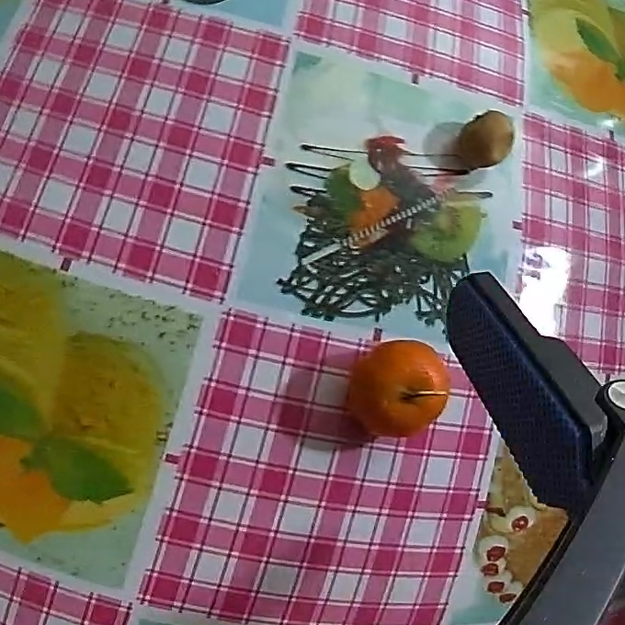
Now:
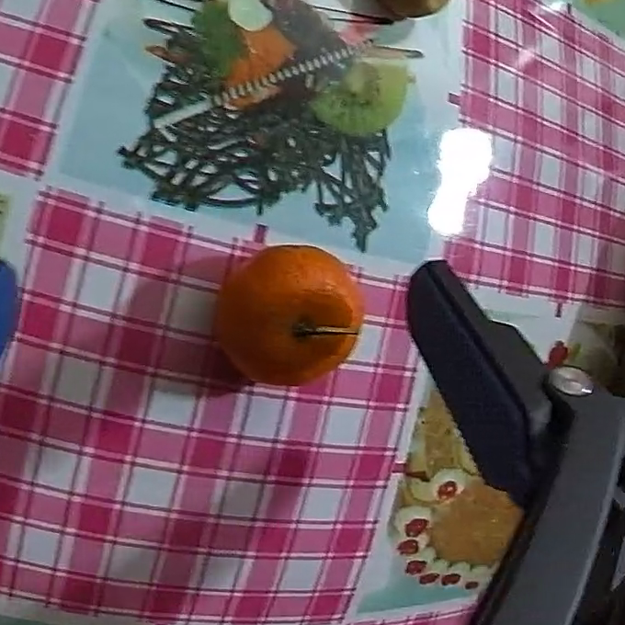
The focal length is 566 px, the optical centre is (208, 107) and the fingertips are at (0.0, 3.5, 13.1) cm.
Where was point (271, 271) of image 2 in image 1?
[384, 357]
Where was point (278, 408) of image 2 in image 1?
[390, 458]
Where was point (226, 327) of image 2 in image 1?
[354, 398]
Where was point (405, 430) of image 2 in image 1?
[485, 475]
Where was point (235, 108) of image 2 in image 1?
[357, 247]
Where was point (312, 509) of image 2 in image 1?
[414, 536]
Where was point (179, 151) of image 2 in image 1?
[320, 280]
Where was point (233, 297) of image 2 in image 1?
[359, 376]
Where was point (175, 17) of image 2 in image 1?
[312, 184]
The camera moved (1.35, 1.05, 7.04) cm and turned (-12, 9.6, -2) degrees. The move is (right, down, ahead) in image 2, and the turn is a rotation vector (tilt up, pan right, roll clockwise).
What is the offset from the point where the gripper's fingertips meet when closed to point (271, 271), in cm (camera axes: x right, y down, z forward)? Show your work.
Same point in image 1: (384, 357)
Lens distortion: too large to triangulate
Depth ≈ 13.2 cm
Right of the camera ≈ 1.5 cm
Down from the camera ≈ 4.0 cm
From the fingertips = (right, down, depth) − fingertips = (1.5, 4.0, 13.2) − (0.0, 3.5, 13.1) = (1.5, 0.5, 0.1) cm
Between the fingers? yes
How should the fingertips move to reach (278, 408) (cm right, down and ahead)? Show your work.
Same point in image 1: (390, 458)
Lens distortion: too large to triangulate
Depth ≈ 14.7 cm
Right of the camera ≈ 2.0 cm
Down from the camera ≈ 8.8 cm
From the fingertips = (right, down, depth) − fingertips = (2.0, 8.8, 14.7) − (0.0, 3.5, 13.1) = (2.0, 5.3, 1.6) cm
Between the fingers? no
